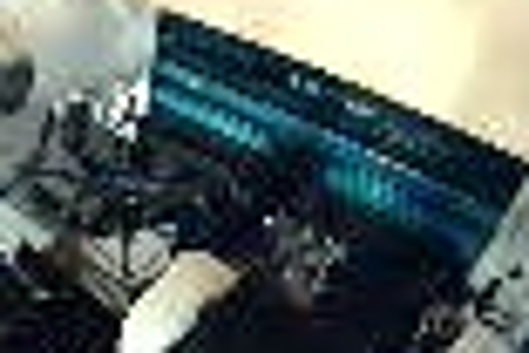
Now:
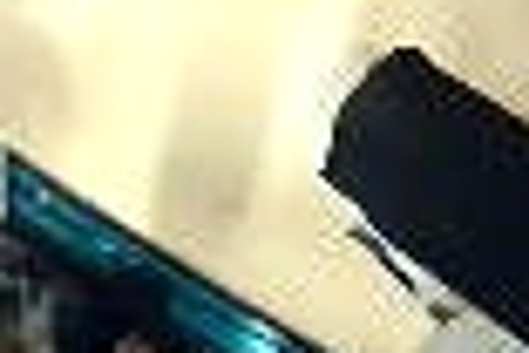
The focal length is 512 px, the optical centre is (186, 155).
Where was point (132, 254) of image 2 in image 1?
[291, 126]
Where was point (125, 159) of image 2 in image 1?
[320, 0]
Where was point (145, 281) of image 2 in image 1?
[304, 153]
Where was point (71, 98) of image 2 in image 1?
out of view
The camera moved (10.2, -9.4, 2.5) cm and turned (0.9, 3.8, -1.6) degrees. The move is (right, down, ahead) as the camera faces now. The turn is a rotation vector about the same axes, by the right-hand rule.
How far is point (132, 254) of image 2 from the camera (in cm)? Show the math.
In image 1: (291, 126)
Lens distortion: small
Without the rotation = (291, 126) rotated by (-0.9, -3.8, 1.6) degrees = (257, 137)
Parallax in x = 257 - 132 = 125 px
Pixels from centre = 257 - 186 = 71 px
Depth = (focal length * move right - pixels from centre * move ahead) / parallax = (512 * 10.2 - 71 * 2.5) / 125 = (5222.4 - 177.5) / 125 = 5044.9 / 125 = 40.4 cm
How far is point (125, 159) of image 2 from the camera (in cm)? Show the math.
In image 1: (320, 0)
Lens distortion: too large to triangulate
Estimated depth ≈ 29.4 cm
